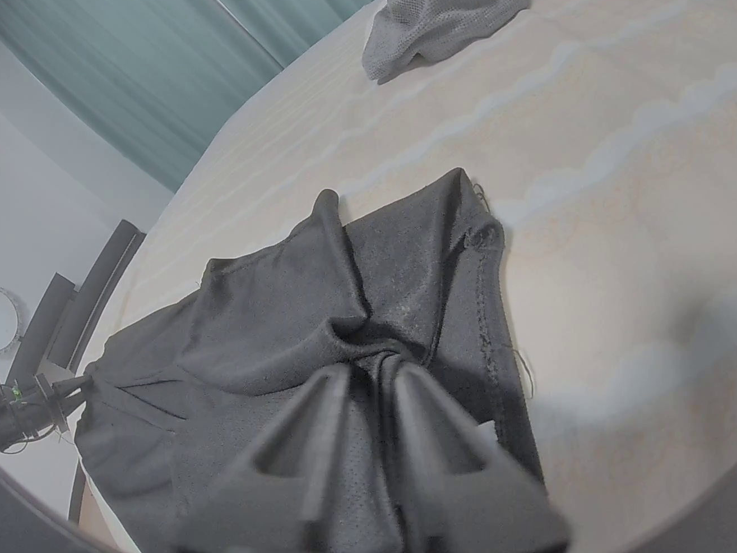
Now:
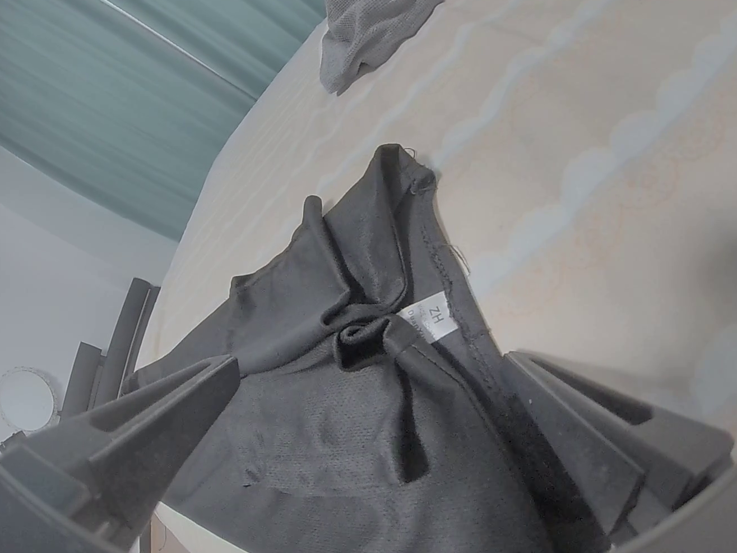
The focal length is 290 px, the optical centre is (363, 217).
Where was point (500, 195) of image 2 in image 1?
[607, 304]
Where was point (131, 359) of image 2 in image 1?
[100, 304]
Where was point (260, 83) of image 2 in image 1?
[291, 52]
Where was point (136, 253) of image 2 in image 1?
[132, 196]
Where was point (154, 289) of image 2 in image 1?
[140, 237]
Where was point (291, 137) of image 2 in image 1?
[313, 118]
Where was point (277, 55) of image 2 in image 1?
[313, 27]
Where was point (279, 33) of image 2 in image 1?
[320, 4]
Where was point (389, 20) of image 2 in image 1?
[465, 11]
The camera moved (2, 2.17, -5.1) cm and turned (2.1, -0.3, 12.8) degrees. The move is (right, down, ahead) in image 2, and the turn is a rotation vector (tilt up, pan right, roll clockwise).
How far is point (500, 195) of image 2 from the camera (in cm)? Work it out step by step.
Match in image 1: (607, 304)
Lens distortion: too large to triangulate
Depth by eye ≈ 12.2 cm
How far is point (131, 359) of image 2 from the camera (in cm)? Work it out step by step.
Match in image 1: (100, 304)
Lens distortion: too large to triangulate
Depth by eye ≈ 162.1 cm
